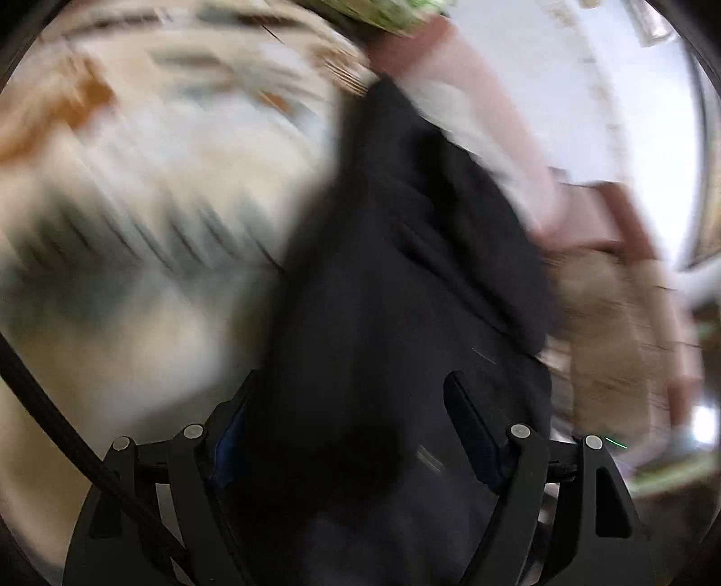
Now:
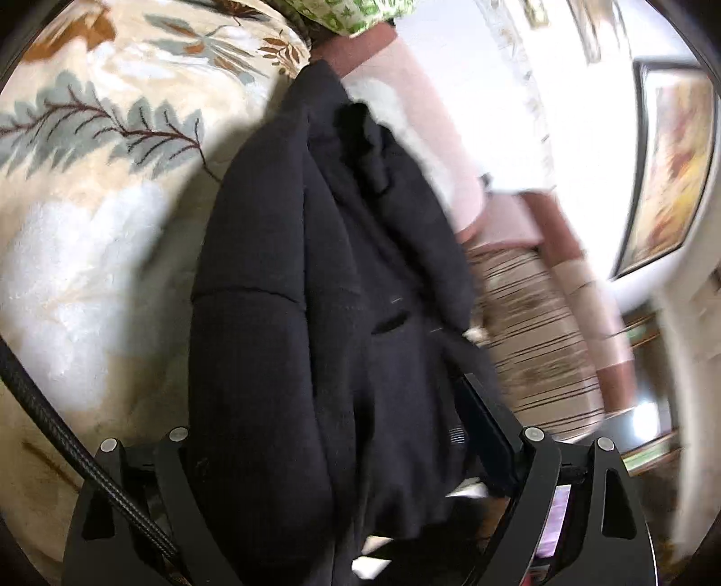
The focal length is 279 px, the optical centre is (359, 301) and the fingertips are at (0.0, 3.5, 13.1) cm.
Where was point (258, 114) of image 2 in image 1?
[329, 162]
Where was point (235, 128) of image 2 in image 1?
[302, 194]
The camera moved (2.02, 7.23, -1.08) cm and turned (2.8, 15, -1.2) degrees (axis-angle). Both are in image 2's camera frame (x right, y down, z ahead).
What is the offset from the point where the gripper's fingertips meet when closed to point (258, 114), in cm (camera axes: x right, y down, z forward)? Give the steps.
Match in image 1: (329, 162)
Lens distortion: too large to triangulate
Depth: about 18.8 cm
Right of the camera: about -8.7 cm
Down from the camera: about -16.1 cm
Offset = (right, down, depth) - fingertips = (-8.7, -16.1, 18.8) - (0.0, 3.5, 13.1) = (-8.7, -19.6, 5.7) cm
Between the fingers? no
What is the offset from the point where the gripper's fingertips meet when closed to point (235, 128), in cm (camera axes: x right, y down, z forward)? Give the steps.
Match in image 1: (302, 194)
Lens distortion: too large to triangulate
Depth: about 15.9 cm
Right of the camera: about -9.0 cm
Down from the camera: about -12.5 cm
Offset = (right, down, depth) - fingertips = (-9.0, -12.5, 15.9) - (0.0, 3.5, 13.1) = (-9.0, -16.0, 2.8) cm
Between the fingers? no
